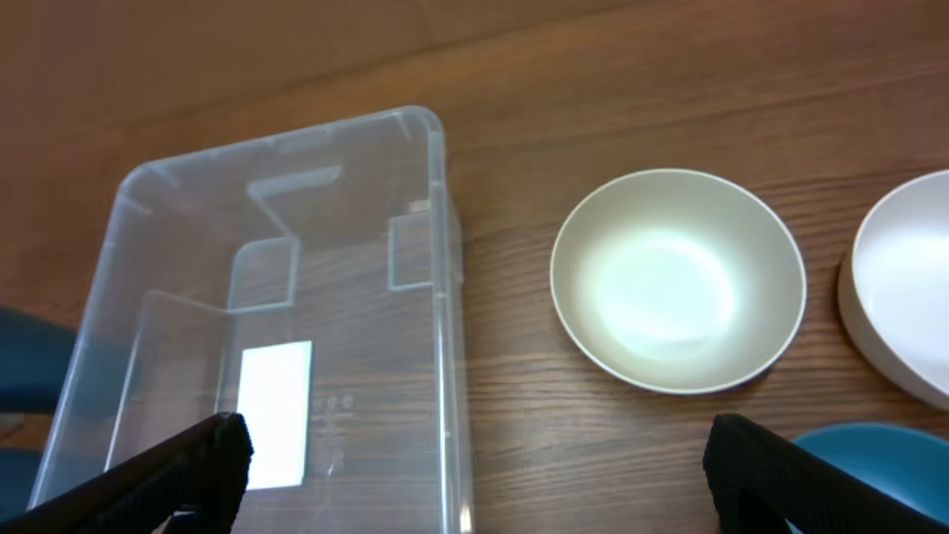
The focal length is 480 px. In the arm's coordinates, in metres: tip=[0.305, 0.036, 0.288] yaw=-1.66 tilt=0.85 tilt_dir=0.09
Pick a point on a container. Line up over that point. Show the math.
Container: at (282, 245)
Spot straight below the gripper: (551, 461)
Gap right in the image ~ -0.262 m
Gap up in the image ~ 0.206 m
Image right, in the arm's axes = (cos(yaw), sin(yaw)) = (cos(-1.66), sin(-1.66)) = (-0.089, -0.996)
Image up, in the arm's axes = (-sin(yaw), cos(yaw)) = (0.996, -0.089)
Move = gap right * image right + gap up * image up = -0.262 * (-0.089, -0.996) + 0.206 * (0.996, -0.089) = (0.228, 0.243) m
Target = tip + move = (0.305, 0.036) + (0.228, 0.243) = (0.533, 0.279) m
Length of the move = sqrt(0.228**2 + 0.243**2) = 0.333 m
Already lined up (within 0.02 m)? 0.333 >= 0.02, so no
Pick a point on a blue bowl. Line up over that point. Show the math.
Blue bowl: at (894, 457)
Spot straight below the gripper: (551, 461)
Gap right in the image ~ 0.210 m
Gap up in the image ~ 0.001 m
Image right, in the arm's axes = (cos(yaw), sin(yaw)) = (cos(-1.66), sin(-1.66)) = (-0.089, -0.996)
Image up, in the arm's axes = (-sin(yaw), cos(yaw)) = (0.996, -0.089)
Move = gap right * image right + gap up * image up = 0.210 * (-0.089, -0.996) + 0.001 * (0.996, -0.089) = (-0.018, -0.209) m
Target = tip + move = (0.305, 0.036) + (-0.018, -0.209) = (0.287, -0.173) m
Length of the move = sqrt((-0.018)**2 + (-0.209)**2) = 0.210 m
Already lined up (within 0.02 m)? 0.210 >= 0.02, so no
